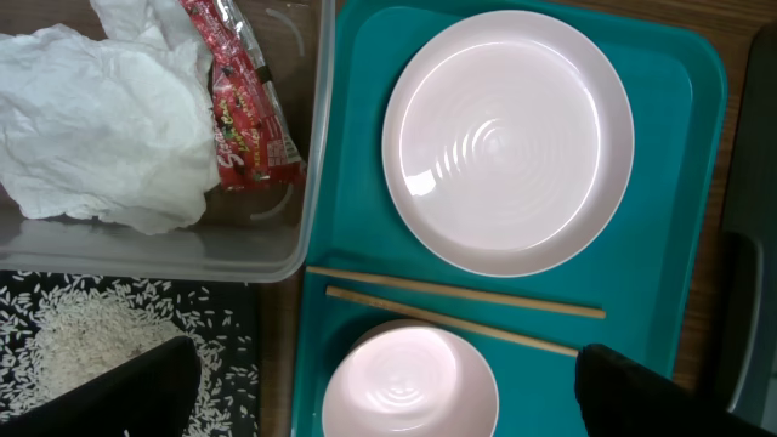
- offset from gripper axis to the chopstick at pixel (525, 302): 0.108 metres to the right, 0.125 metres down.
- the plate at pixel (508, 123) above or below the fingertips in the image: Above.
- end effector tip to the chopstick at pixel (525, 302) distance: 0.246 metres.
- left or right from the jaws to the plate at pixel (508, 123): Right.
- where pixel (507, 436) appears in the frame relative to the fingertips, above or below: Below.
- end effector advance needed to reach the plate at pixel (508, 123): 0.227 metres.
